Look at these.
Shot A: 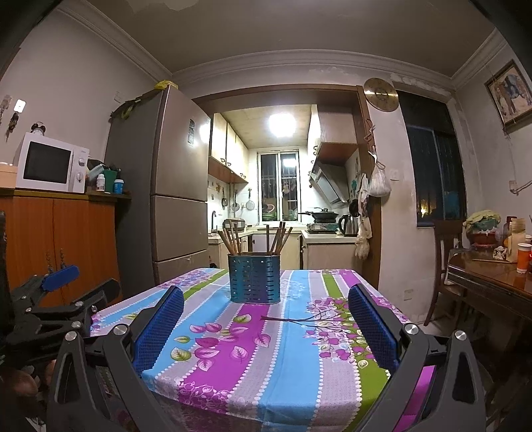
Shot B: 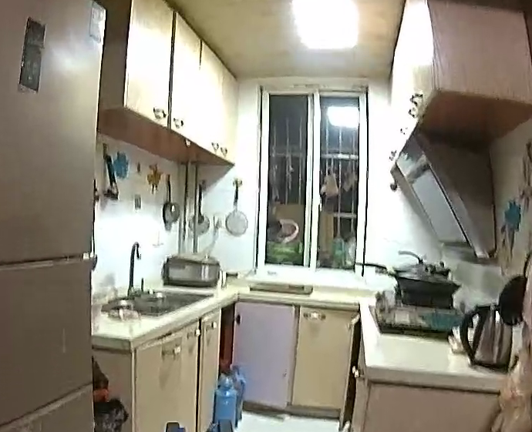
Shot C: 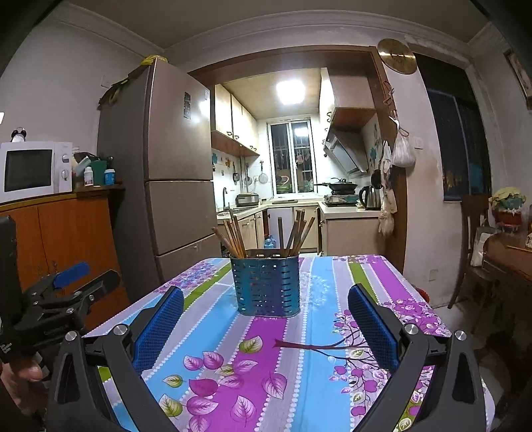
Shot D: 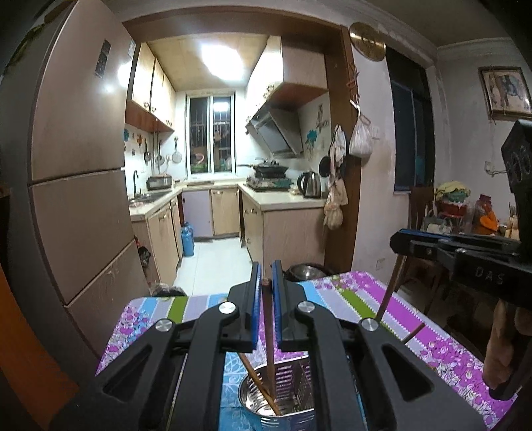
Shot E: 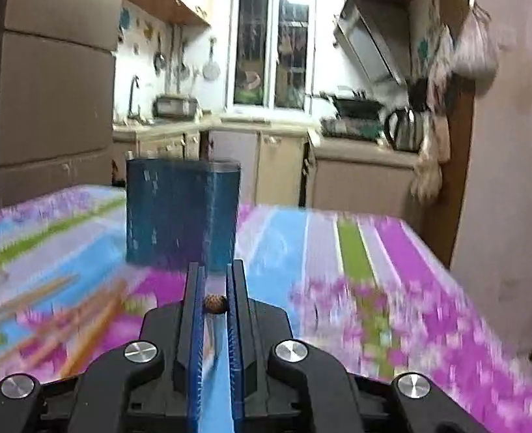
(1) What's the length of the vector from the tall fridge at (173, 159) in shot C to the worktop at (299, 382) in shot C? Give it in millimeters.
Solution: 1040 mm
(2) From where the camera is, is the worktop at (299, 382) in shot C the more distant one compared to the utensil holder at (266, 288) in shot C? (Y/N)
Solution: N
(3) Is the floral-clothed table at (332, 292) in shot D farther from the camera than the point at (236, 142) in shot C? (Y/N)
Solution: N
